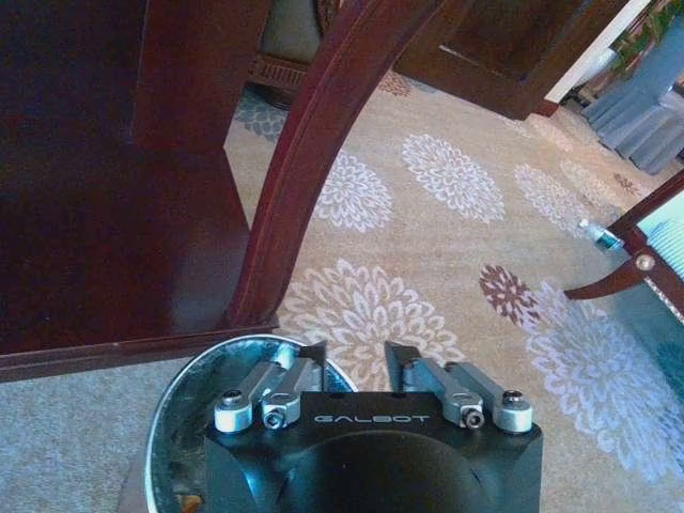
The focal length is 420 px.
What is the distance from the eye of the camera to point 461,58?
175.4cm

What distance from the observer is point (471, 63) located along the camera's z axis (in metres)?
1.765

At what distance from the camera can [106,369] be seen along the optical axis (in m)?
0.556

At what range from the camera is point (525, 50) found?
183.6 centimetres

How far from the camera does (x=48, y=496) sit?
44.9 centimetres

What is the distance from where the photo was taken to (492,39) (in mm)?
1788
